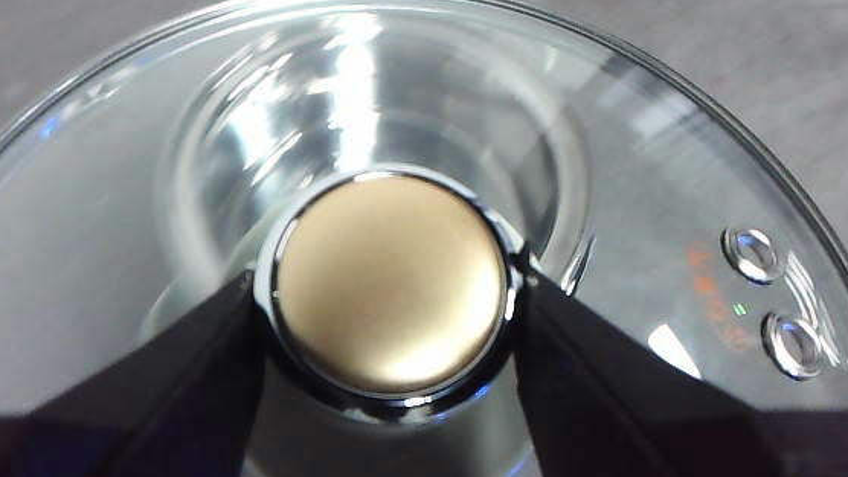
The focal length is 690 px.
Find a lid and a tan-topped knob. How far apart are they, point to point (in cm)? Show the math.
Lid: pixel (38, 238), depth ≈ 19.4 cm
Tan-topped knob: pixel (392, 272), depth ≈ 10.7 cm
Gap in the image plane ≈ 9.8 cm
Depth gap = 19.4 − 10.7 = 8.7 cm
Total distance = √(gap in the image plane² + depth gap²) = √(9.8² + 8.7²) = 13.1 cm
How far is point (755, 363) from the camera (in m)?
0.179
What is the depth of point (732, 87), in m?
0.605
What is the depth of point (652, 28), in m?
0.647
